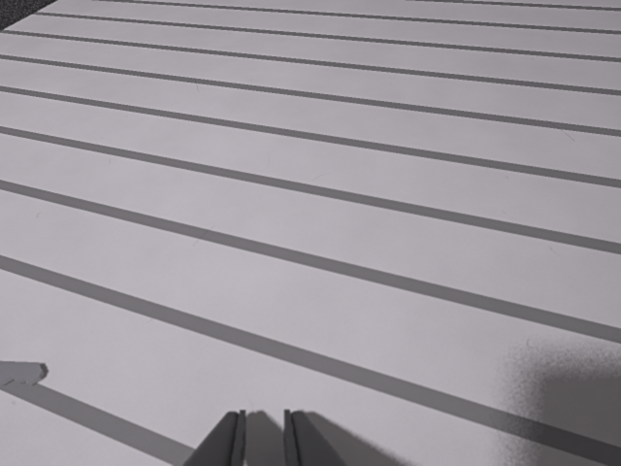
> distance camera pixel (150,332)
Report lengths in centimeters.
17.2 cm
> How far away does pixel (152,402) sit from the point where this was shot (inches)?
6.0 in
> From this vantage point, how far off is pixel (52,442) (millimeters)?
143 mm
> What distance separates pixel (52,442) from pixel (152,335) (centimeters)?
4.7 cm
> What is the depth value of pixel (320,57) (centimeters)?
33.3 cm
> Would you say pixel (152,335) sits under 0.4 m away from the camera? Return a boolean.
True
